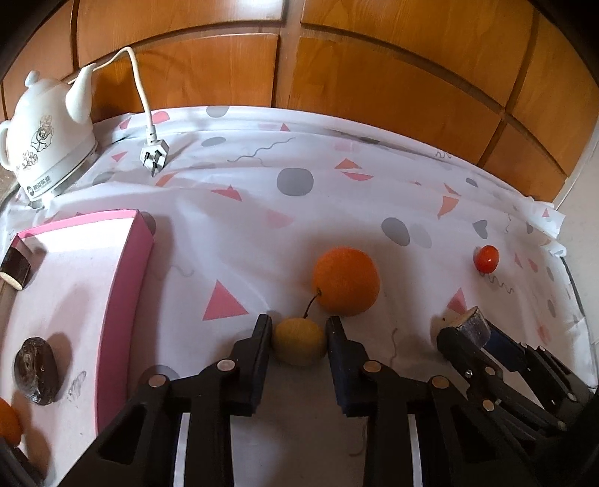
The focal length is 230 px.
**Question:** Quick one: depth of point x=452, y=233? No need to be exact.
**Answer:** 21 cm.

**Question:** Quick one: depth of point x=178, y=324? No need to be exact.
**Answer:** 12 cm.

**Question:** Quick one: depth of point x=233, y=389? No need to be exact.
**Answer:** 7 cm.

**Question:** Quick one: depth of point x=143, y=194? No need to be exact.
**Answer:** 15 cm.

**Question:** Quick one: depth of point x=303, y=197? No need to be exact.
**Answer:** 19 cm.

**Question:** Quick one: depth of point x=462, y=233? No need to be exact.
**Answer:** 21 cm.

